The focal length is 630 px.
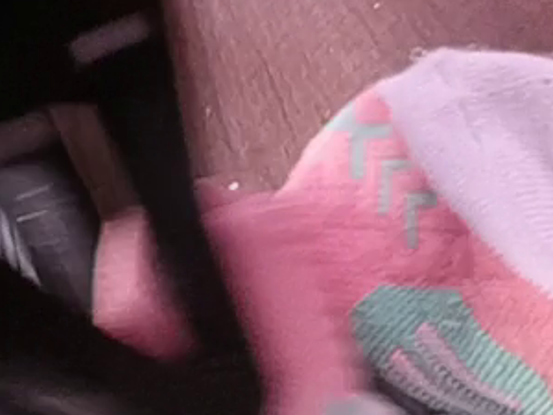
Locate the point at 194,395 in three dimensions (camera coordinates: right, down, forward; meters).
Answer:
(-0.010, 0.024, 0.076)

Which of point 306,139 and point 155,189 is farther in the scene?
point 306,139

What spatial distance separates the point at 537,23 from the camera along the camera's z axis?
11.8 centimetres

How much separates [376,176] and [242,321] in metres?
0.046

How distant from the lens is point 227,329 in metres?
0.087

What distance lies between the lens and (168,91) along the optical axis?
8.3 cm

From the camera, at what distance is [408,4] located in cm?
14.5

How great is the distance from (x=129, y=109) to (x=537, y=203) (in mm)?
68

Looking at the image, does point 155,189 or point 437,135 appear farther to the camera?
point 437,135

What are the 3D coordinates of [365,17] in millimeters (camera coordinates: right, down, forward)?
(23, -49, 156)

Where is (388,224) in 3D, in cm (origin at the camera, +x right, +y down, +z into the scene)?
(2.1, 0.3, 11.7)

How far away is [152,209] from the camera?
8.6 centimetres

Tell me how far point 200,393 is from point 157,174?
30 millimetres

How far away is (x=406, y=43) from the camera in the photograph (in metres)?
0.145

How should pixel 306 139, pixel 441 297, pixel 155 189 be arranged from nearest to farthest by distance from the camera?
pixel 155 189
pixel 441 297
pixel 306 139

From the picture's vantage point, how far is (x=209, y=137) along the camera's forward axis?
19.9 centimetres

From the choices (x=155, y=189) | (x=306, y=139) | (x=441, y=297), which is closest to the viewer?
(x=155, y=189)

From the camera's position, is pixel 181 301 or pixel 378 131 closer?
pixel 181 301

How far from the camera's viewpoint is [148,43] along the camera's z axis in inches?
3.04

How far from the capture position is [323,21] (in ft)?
0.550

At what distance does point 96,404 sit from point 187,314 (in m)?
0.021

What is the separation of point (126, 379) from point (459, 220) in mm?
68

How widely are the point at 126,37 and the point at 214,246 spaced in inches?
1.26
